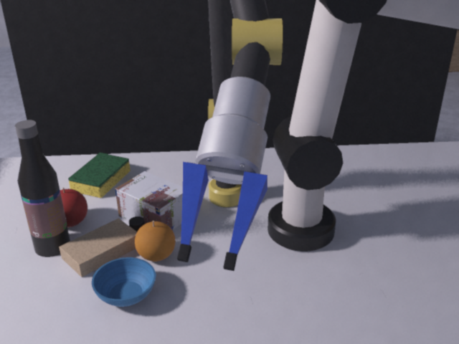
the bowl located at (123, 281) distance from viewpoint: 848mm.
the sponge located at (100, 175) distance from viewpoint: 1072mm.
the box located at (99, 246) distance from viewpoint: 887mm.
the bottle located at (40, 193) distance from viewpoint: 845mm.
the spot at pixel (34, 311) distance from viewpoint: 801mm.
the spot at pixel (332, 226) distance from viewpoint: 917mm.
the box located at (99, 246) / the bowl located at (123, 281) distance: 78mm.
